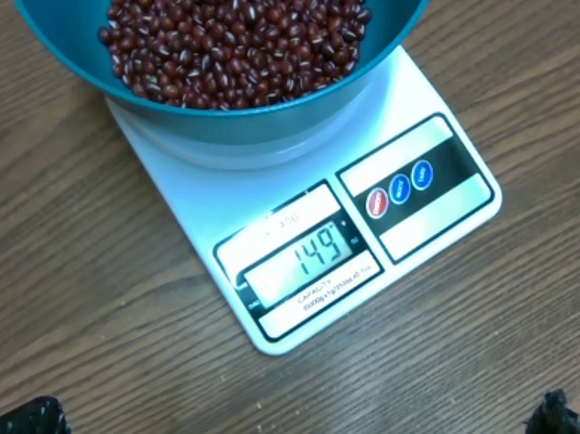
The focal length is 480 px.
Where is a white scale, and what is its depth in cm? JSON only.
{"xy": [321, 210], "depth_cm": 24.4}
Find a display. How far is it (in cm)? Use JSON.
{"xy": [319, 251], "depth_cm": 24.2}
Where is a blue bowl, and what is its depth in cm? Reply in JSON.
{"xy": [63, 9], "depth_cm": 20.1}
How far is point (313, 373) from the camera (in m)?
0.245
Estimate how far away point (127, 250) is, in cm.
25.6
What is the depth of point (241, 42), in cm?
21.8
